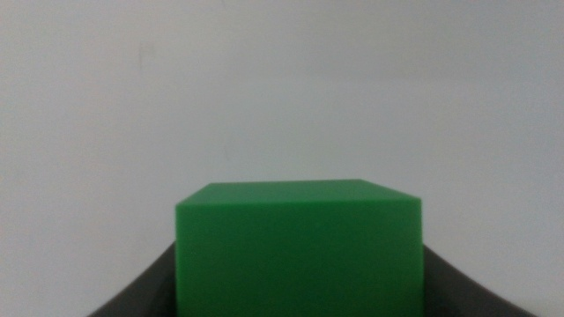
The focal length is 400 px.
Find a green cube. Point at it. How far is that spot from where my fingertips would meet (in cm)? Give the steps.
Where the fingertips would meet: pixel (295, 262), depth ≈ 11.9 cm
Green cube: pixel (302, 247), depth ≈ 9.3 cm
Ahead = object depth − fingertip depth = 9.3 − 11.9 = -2.6 cm
Right of the fingertips ≈ 0.1 cm
Down from the fingertips ≈ -1.0 cm
Straight-line distance = √(ahead² + right² + down²) = √((-2.6)² + 0.1² + (-1.0)²) = 2.8 cm
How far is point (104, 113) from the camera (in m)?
0.224
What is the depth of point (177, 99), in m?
0.227
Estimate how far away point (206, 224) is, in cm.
9.2
